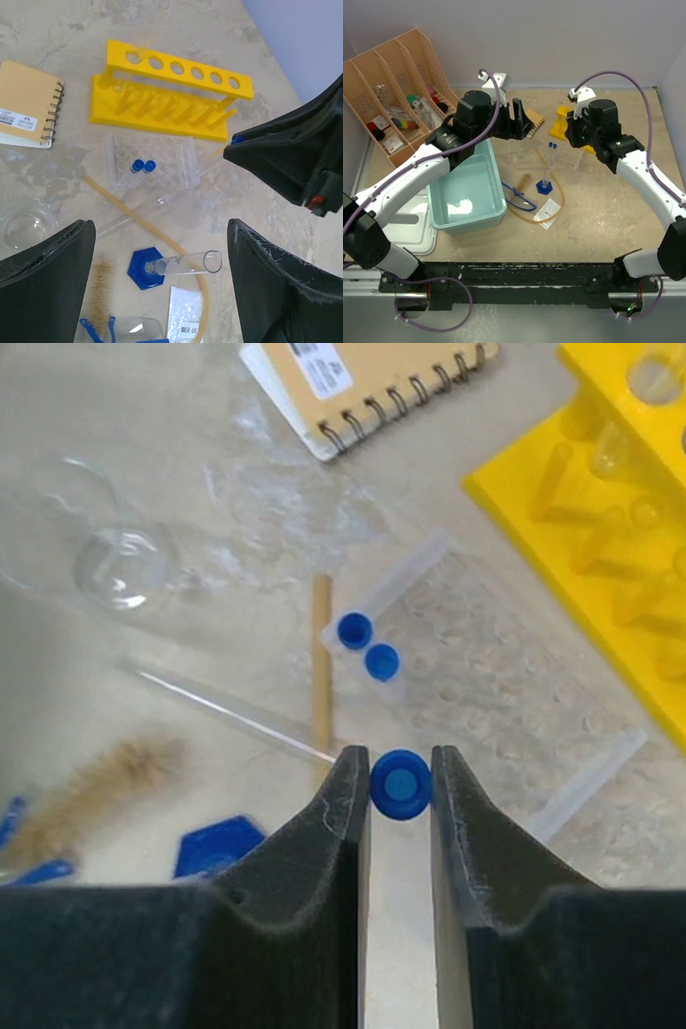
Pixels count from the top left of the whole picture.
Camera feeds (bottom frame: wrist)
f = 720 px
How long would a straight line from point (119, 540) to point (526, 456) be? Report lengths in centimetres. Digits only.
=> 20.6
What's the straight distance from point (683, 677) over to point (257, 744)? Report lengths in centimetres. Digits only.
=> 20.3
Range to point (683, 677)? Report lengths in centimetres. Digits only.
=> 31.8
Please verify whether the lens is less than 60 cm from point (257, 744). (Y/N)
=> Y.
